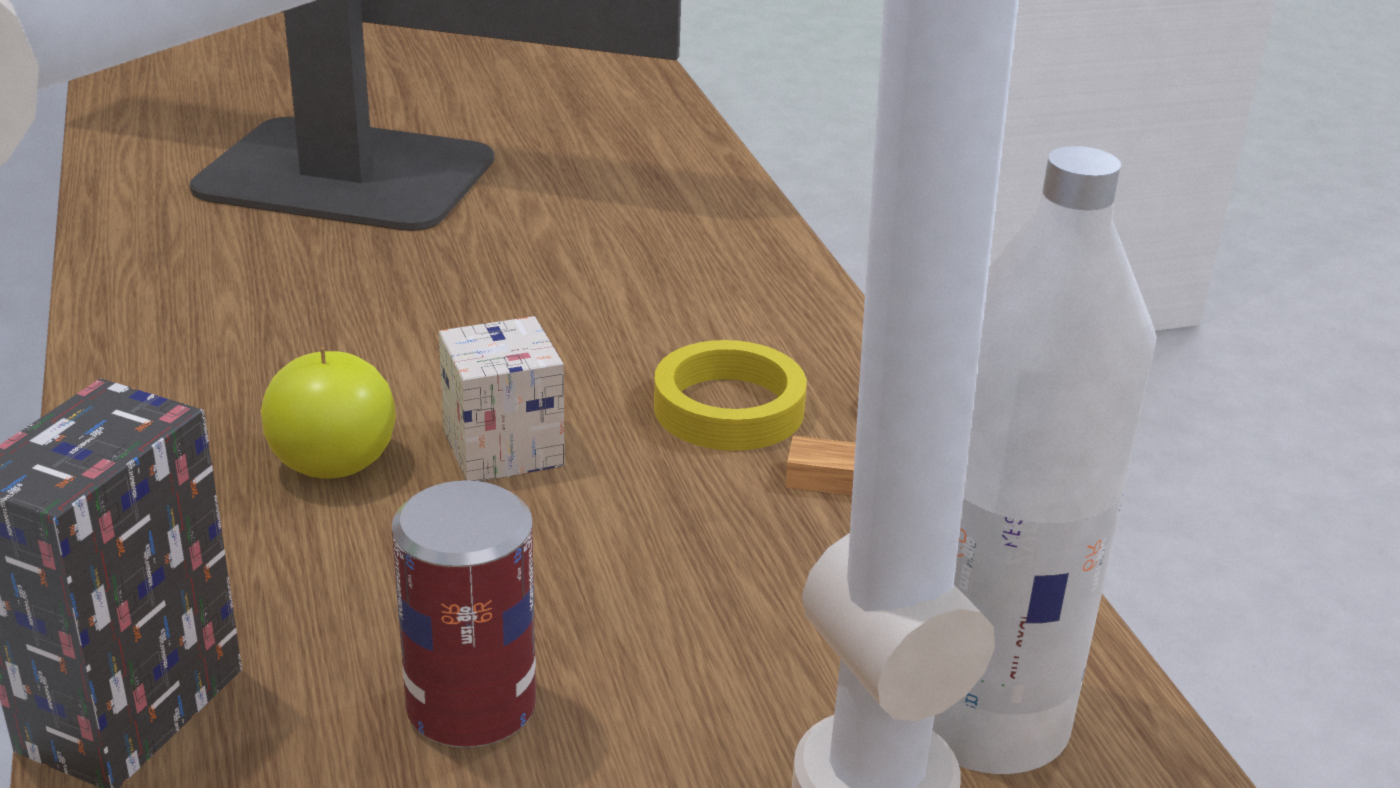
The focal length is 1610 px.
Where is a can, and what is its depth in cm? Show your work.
Location: (466, 612)
Edge pixels: (461, 481), (466, 747)
Size in pixels = √((466 - 461)² + (747 - 481)²) = 266 px
Physical size ≈ 13.3 cm
Depth = focal length · physical size / size in pixels = 1610 · 13.3 / 266 = 80.5 cm
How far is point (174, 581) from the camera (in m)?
0.768
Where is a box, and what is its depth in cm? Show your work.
Location: (502, 398)
Edge pixels: (492, 323), (515, 474)
Size in pixels = √((515 - 492)² + (474 - 323)²) = 153 px
Physical size ≈ 9.5 cm
Depth = focal length · physical size / size in pixels = 1610 · 9.5 / 153 = 100.0 cm
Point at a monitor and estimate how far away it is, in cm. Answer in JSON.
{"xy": [396, 160], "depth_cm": 137.7}
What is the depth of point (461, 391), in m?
0.961
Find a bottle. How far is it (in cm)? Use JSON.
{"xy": [1047, 462], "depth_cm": 70.1}
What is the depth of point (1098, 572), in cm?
75.1
